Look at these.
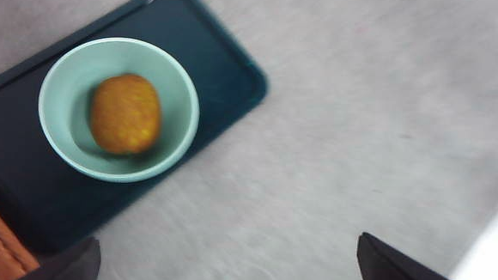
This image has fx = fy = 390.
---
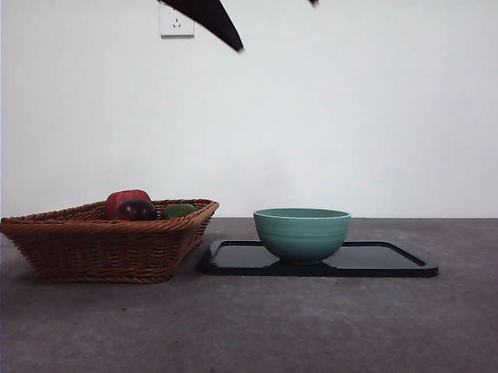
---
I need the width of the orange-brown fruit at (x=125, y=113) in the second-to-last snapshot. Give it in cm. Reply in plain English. I'd estimate 5.9 cm.
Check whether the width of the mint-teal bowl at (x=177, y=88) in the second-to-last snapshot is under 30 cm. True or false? true
